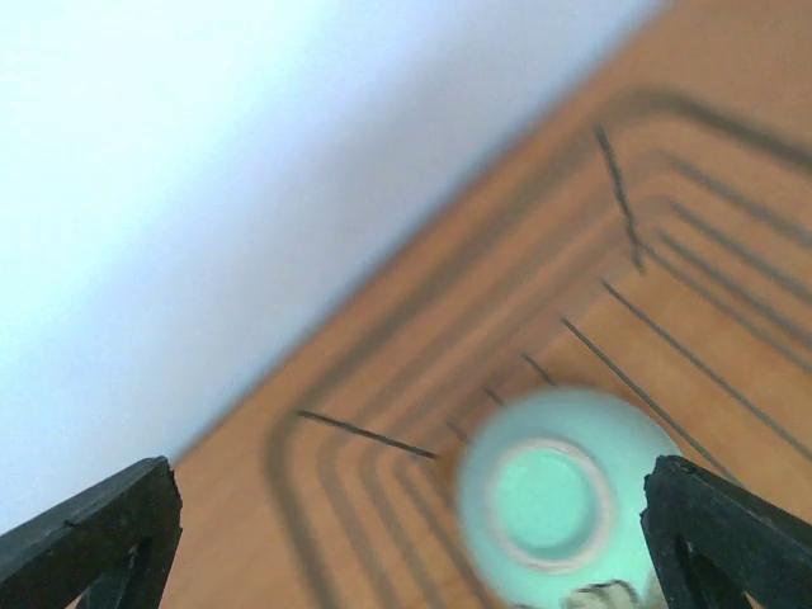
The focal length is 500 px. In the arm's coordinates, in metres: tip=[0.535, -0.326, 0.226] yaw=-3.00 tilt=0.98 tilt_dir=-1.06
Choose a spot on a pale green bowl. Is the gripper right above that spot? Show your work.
Pale green bowl: at (551, 500)
Spot straight below the gripper: (563, 519)
Offset right in the image: about -0.004 m
Offset up in the image: about 0.008 m
Image right, in the arm's axes = (cos(yaw), sin(yaw)) = (cos(-3.00), sin(-3.00)) = (-0.990, -0.141)
Image up, in the arm's axes = (-sin(yaw), cos(yaw)) = (0.141, -0.990)
Move = offset right * image right + offset up * image up = -0.004 * (-0.990, -0.141) + 0.008 * (0.141, -0.990) = (0.005, -0.007) m
Goal = tip + move = (0.535, -0.326) + (0.005, -0.007) = (0.540, -0.333) m
Distance to move = sqrt(0.005^2 + (-0.007)^2) = 0.009 m
Lined up (within 0.02 m)? 0.009 < 0.02, so yes
